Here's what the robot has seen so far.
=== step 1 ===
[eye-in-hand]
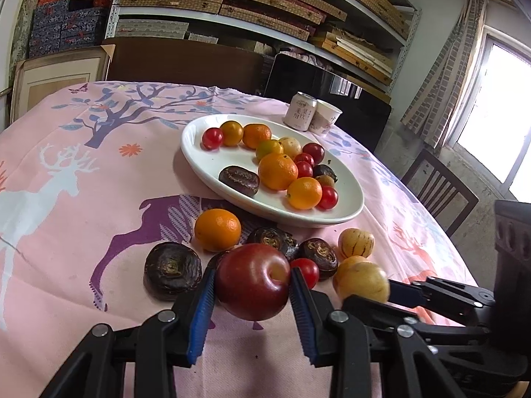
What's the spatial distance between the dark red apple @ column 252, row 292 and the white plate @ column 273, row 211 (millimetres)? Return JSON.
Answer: {"estimate_mm": 103}
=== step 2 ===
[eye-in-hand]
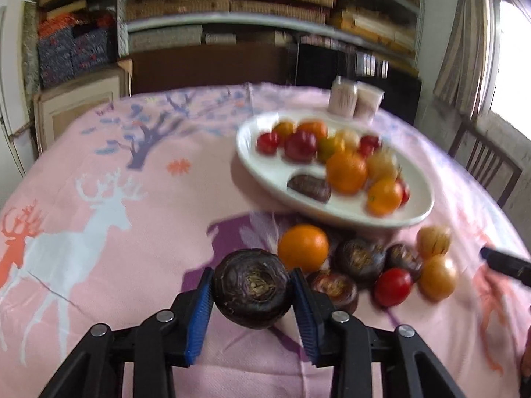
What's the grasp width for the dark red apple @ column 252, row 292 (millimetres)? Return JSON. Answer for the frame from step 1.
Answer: {"estimate_mm": 37}
